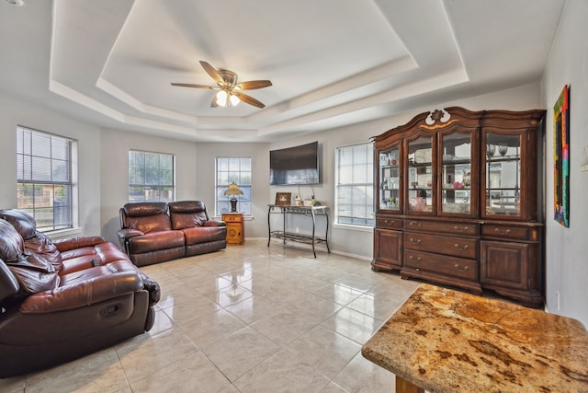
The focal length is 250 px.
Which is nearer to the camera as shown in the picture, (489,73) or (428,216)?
(489,73)

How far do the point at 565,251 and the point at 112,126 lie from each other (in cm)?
653

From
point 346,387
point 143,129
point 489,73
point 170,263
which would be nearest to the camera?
point 346,387

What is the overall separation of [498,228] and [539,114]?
1274 mm

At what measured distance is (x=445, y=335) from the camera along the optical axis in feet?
2.75

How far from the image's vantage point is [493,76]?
2781mm

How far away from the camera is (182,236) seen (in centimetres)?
453

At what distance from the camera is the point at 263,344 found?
201 cm

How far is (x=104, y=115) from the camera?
165 inches

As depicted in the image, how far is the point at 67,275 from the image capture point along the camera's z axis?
95.3 inches

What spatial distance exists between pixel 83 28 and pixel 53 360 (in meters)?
2.63

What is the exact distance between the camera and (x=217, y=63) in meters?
2.95

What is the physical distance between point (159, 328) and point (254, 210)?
4.17 m

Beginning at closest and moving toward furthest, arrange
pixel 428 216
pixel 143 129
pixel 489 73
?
pixel 489 73 < pixel 428 216 < pixel 143 129

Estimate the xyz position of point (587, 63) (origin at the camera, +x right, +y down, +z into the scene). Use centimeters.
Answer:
(160, -73, 136)

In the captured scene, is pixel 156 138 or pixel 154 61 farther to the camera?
pixel 156 138

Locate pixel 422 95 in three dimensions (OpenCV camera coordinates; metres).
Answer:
(1.67, -1.32, 3.25)

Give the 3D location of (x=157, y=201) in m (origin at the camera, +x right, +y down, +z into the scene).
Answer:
(-3.17, 0.11, 5.79)

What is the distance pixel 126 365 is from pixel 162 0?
109 inches

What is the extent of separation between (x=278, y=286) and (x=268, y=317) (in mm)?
787

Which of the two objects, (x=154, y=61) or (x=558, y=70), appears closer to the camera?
(x=558, y=70)

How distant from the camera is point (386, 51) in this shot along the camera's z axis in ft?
8.77

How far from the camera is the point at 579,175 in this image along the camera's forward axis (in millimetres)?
1492
